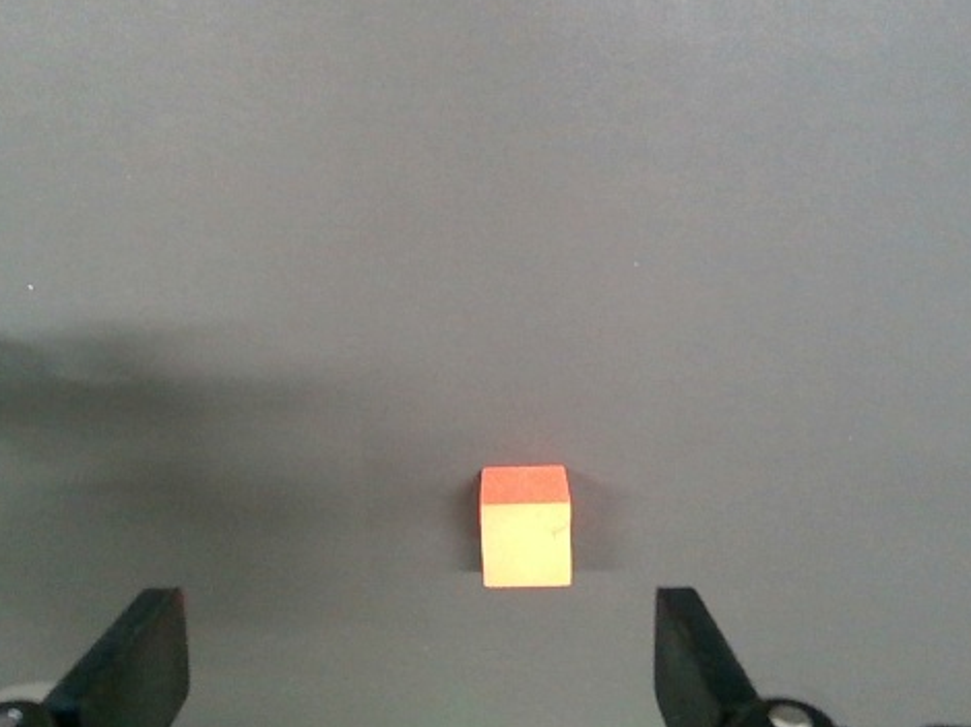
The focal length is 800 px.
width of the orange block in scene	6 cm
